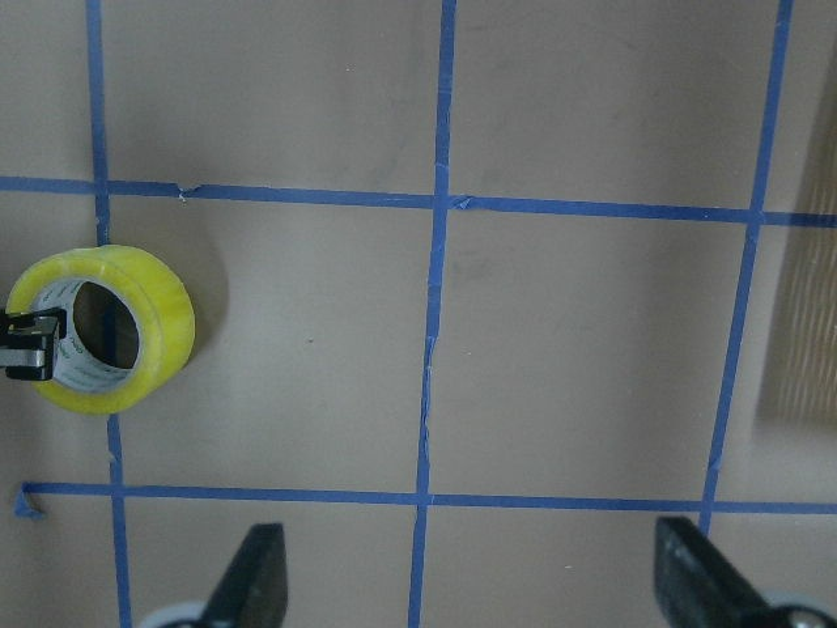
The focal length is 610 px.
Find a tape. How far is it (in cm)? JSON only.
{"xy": [92, 386], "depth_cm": 42.9}
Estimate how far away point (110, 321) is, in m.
0.46
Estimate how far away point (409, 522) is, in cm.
49.8
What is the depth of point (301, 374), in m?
0.47
